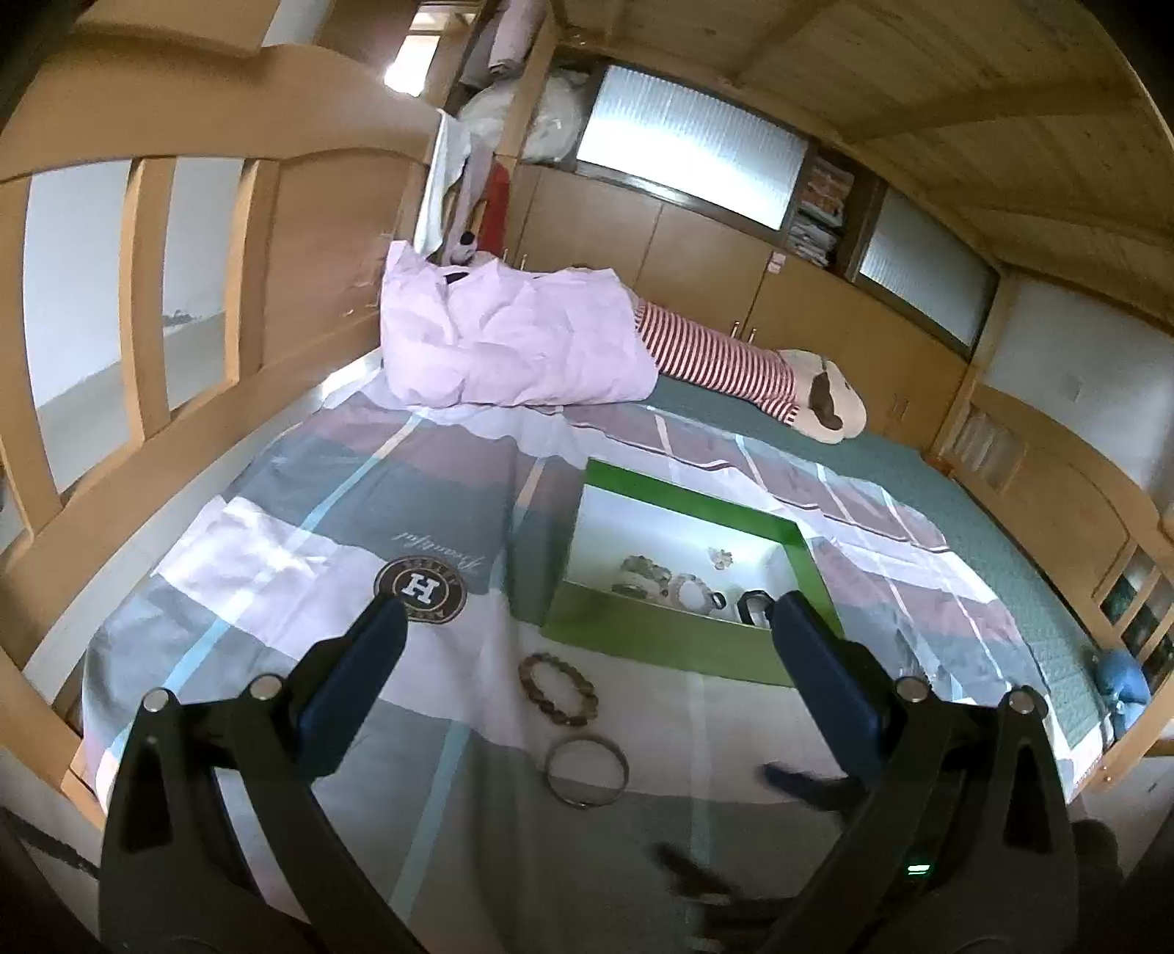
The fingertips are 209 millimeters off the bed.
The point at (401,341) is 86 millimeters above the bed.
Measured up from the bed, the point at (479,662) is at 0 millimeters.
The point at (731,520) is 45 millimeters above the bed.
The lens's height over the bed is 300 millimeters.
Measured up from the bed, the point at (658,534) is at 0 millimeters.
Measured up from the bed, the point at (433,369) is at 62 millimeters.
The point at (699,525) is 28 millimeters above the bed.
